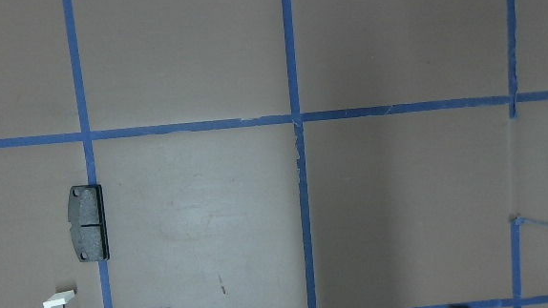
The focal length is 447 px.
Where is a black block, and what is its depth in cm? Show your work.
Location: (89, 223)
Edges: (83, 185), (91, 261)
Size in the image = √((91 - 83)² + (261 - 185)²) = 76 px
Actual size ≈ 9.0 cm
Depth = focal length · actual size / size in the image = 447 · 9.0 / 76 = 52.9 cm
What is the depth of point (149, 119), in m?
0.501
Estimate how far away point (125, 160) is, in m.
0.508
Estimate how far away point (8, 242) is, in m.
0.523
